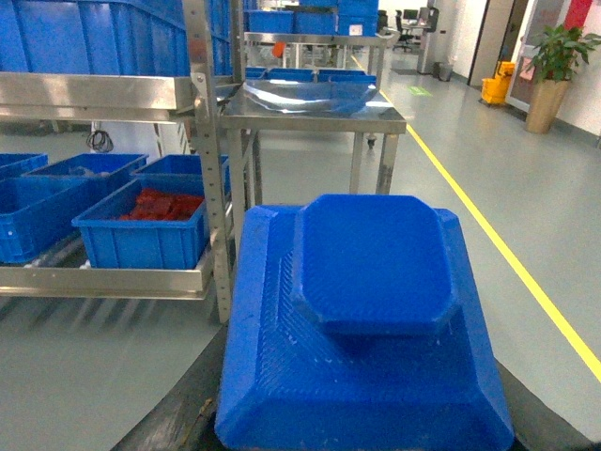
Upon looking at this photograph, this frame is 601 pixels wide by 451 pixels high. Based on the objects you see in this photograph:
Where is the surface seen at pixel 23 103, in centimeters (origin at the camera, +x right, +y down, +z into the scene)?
(-64.7, -30.0, 85.6)

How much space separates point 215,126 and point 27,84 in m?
0.420

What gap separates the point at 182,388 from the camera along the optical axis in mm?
69

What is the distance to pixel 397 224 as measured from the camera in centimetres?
6.5

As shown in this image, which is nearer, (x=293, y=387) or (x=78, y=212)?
(x=293, y=387)

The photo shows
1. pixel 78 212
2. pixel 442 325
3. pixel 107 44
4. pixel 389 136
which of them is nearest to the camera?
pixel 442 325

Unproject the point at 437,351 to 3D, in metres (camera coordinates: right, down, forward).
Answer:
(0.022, 0.020, 0.064)

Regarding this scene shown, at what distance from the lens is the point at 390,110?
3.990 feet

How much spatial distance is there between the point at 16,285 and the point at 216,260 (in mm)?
592

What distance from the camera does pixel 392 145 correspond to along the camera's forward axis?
1144mm

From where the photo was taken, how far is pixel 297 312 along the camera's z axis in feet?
0.201

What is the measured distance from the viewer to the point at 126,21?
0.807 metres

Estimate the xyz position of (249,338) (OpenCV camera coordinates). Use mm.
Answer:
(-10, 17, 62)

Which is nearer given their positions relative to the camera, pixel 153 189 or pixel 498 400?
pixel 498 400

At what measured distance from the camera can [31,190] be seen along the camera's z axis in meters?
1.485

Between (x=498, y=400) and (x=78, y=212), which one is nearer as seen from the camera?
(x=498, y=400)

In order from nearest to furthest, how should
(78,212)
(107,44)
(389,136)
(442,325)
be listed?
1. (442,325)
2. (107,44)
3. (389,136)
4. (78,212)

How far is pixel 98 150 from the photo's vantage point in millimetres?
2145

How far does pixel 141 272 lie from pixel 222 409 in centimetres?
119.1

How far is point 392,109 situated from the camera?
1.231m

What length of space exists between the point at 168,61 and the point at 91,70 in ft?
0.825

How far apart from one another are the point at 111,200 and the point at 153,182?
0.838ft

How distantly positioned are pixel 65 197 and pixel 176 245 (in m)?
0.530
